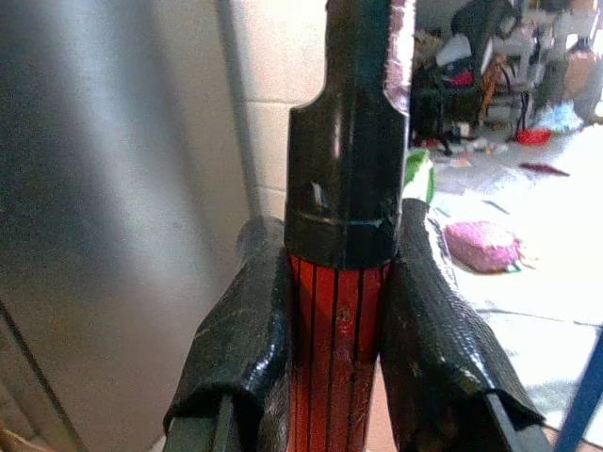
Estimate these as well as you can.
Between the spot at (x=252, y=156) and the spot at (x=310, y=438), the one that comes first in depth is the spot at (x=310, y=438).
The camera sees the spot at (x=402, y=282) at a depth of 6.9 centimeters.
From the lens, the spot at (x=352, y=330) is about 7.4 centimeters away.
